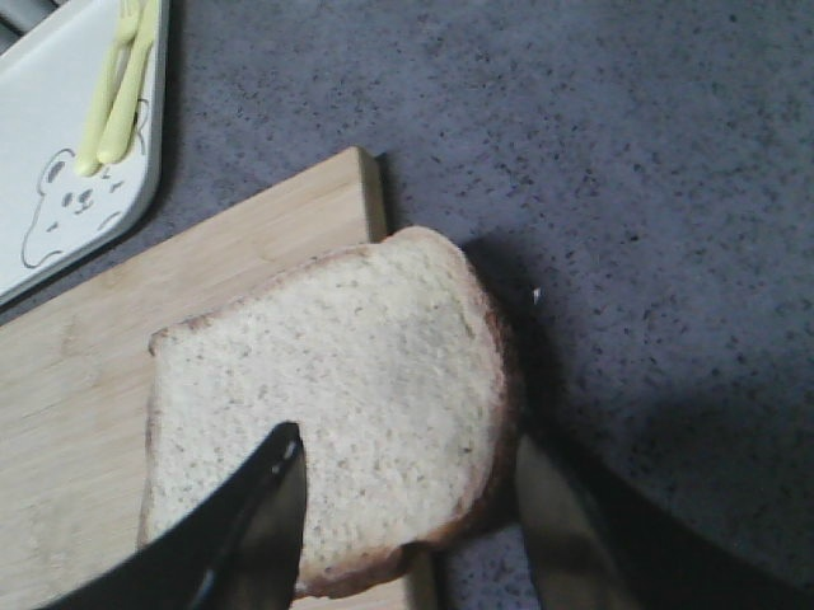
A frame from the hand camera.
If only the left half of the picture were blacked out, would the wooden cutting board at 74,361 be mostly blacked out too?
Yes

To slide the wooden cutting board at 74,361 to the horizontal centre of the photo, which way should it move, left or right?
Right

